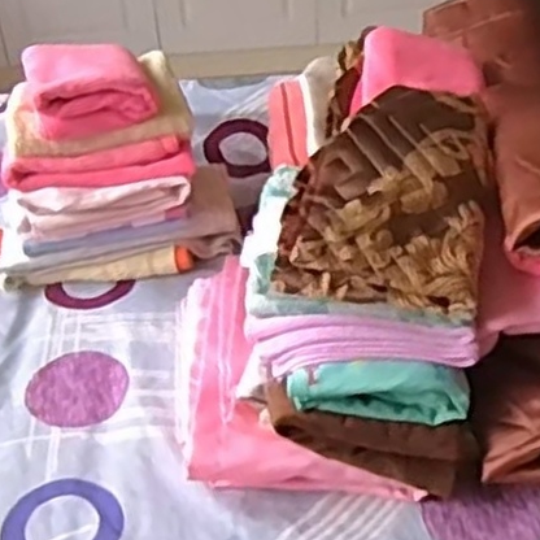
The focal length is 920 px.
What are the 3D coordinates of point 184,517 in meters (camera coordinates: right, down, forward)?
(-0.066, 0.189, 0.727)

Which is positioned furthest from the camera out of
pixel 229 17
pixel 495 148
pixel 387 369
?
pixel 229 17

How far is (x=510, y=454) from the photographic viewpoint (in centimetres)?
70.0

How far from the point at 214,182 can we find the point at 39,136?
194 mm

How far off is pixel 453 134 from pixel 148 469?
365 millimetres

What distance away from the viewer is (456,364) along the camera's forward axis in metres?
0.69

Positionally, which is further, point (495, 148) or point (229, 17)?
point (229, 17)

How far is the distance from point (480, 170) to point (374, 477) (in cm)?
25.1

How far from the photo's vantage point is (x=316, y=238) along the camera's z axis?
668 mm

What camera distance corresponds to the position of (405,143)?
0.72 meters

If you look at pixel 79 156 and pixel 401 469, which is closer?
pixel 401 469

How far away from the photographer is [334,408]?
691 millimetres

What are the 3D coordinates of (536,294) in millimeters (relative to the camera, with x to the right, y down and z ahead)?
(194, 16, 693)

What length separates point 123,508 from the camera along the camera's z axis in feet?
2.42

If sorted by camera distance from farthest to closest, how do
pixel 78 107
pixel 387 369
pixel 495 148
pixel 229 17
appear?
pixel 229 17
pixel 78 107
pixel 495 148
pixel 387 369

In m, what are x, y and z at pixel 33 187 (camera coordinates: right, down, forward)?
(-0.225, -0.078, 0.862)

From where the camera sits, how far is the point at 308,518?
725 mm

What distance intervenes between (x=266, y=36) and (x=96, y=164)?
1.13 metres

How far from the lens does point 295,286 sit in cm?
67.6

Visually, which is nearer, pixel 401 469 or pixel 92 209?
pixel 401 469

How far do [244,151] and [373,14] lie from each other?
0.92 m

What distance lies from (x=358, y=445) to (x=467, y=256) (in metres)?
0.16

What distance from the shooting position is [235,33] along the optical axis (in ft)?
6.28
